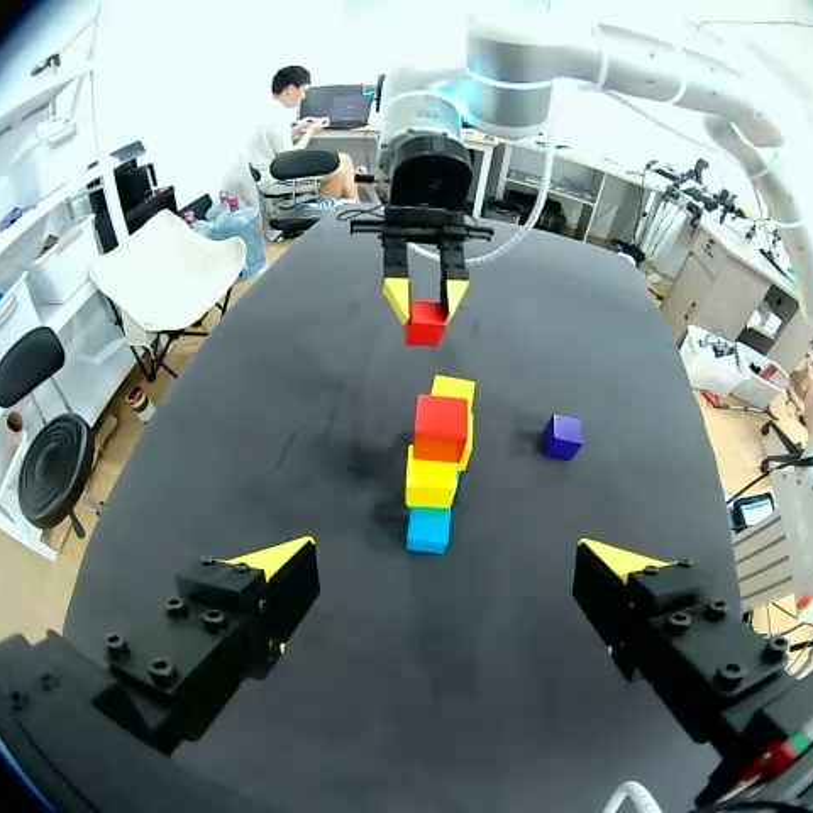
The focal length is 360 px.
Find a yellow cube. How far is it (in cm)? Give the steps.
Position in the image: (431, 478)
Edges: (407, 476), (456, 480)
Size in the image = sqrt((456 - 407)**2 + (480 - 476)**2) = 49 px
Physical size ~ 3.0 cm
Depth = focal length * physical size / size in the image = 360 * 3.0 / 49 = 22.0 cm
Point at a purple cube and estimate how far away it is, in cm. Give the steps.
Position in the image: (561, 439)
Edges: (557, 458), (568, 417)
Size in the image = sqrt((568 - 557)**2 + (458 - 417)**2) = 42 px
Physical size ~ 4.1 cm
Depth = focal length * physical size / size in the image = 360 * 4.1 / 42 = 35.1 cm
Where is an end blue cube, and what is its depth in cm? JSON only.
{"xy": [431, 524], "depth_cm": 25.7}
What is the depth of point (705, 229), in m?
1.41
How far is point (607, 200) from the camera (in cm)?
230.5
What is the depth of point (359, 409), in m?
0.35
